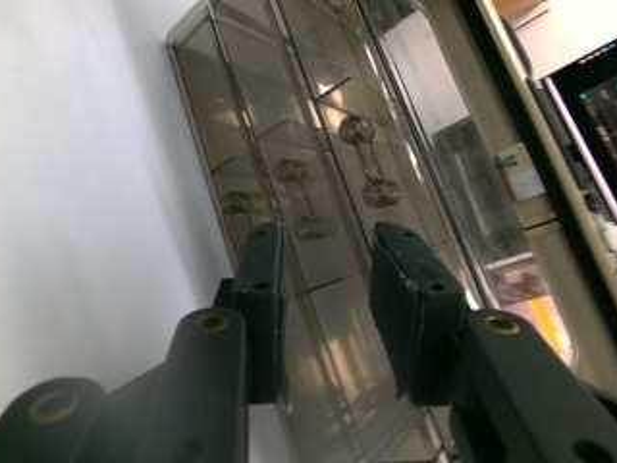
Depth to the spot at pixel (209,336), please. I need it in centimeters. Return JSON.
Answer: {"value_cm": 6.5}
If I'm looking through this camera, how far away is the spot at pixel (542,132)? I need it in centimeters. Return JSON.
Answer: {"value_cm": 135.2}
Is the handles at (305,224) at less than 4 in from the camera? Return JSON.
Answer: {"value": false}
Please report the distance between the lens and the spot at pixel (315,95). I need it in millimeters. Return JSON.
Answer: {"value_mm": 175}
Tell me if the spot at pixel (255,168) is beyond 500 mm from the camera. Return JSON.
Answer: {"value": false}
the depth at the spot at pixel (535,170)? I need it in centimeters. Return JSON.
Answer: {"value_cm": 137.6}
